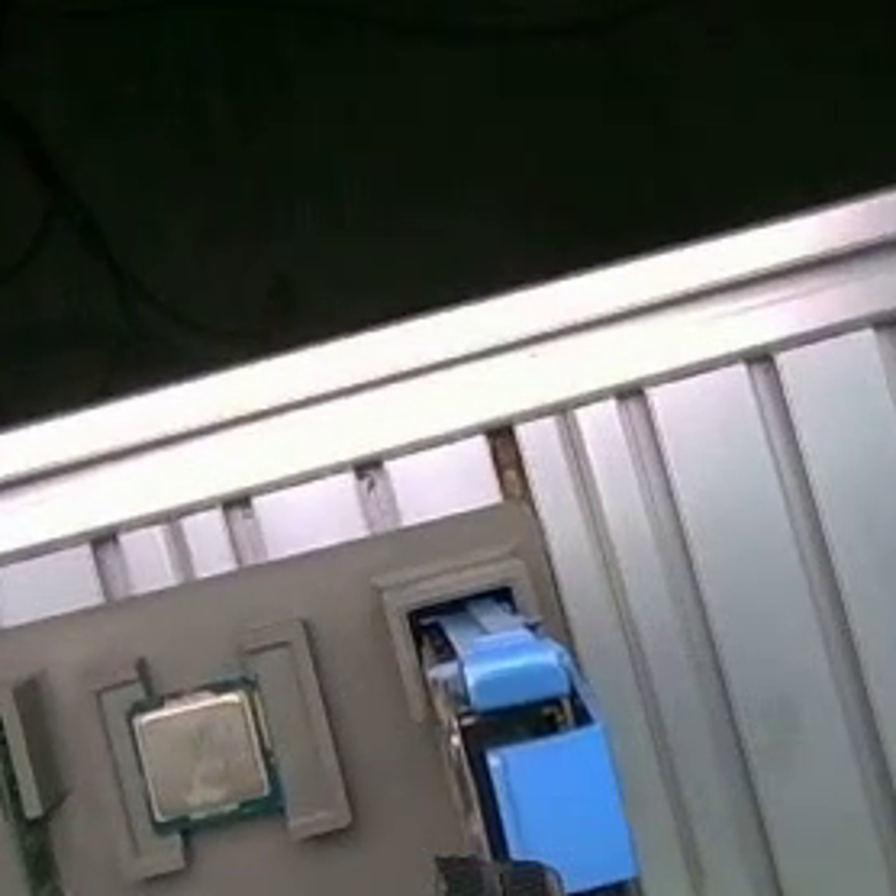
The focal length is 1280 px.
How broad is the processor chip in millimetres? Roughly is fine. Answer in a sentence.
The true width of the processor chip is 35 mm.
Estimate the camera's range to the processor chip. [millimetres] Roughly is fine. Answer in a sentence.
The camera is separated from the processor chip by 349 mm.
